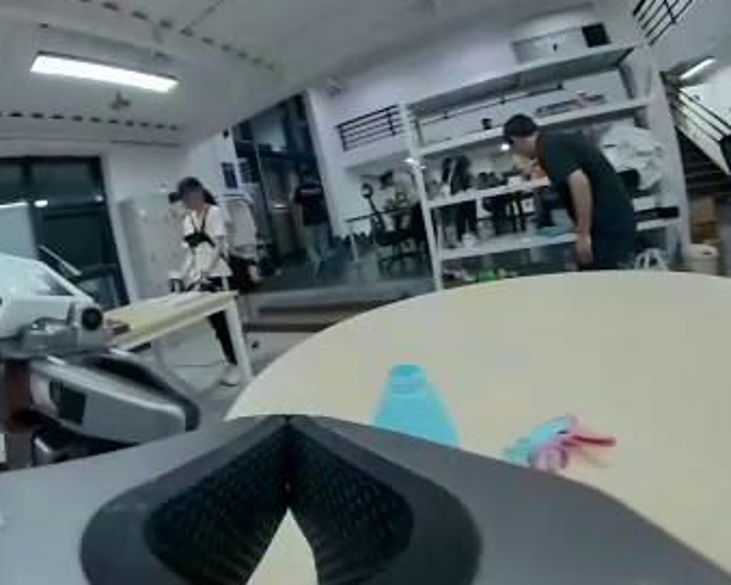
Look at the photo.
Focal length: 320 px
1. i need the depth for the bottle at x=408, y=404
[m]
Around 0.231 m.
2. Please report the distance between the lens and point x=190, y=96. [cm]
Roughly 289.8 cm from the viewpoint.
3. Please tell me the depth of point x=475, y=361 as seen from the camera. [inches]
About 22.0 in from the camera.
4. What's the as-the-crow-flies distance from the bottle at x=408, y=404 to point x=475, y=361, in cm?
I'd say 36.3 cm.
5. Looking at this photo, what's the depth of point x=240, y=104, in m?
The depth is 3.257 m.
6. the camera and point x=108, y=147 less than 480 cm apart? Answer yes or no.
Yes.
